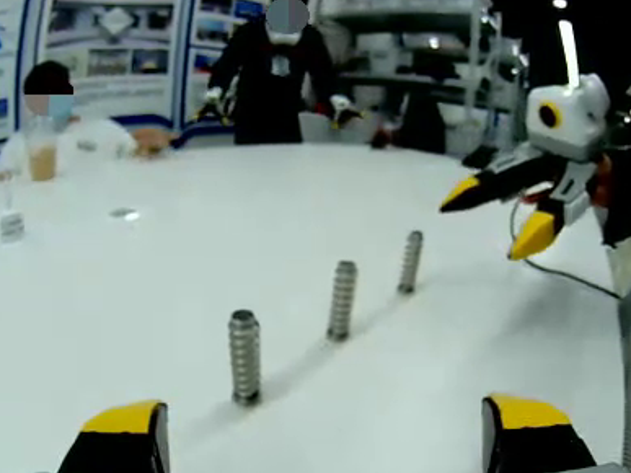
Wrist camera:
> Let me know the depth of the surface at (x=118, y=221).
41.7 cm
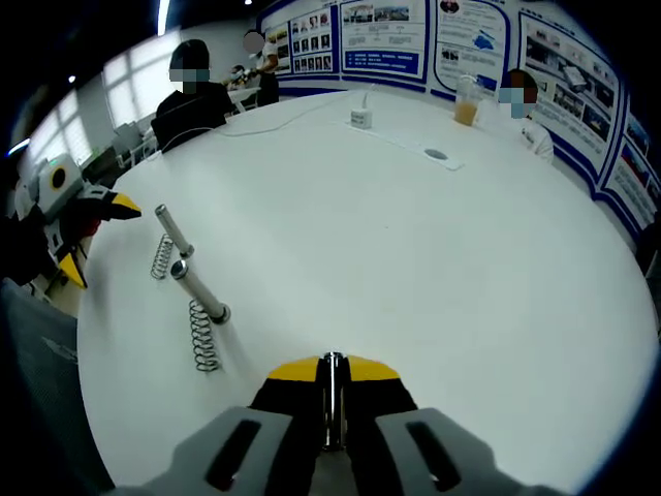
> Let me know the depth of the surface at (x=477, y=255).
17.1 cm
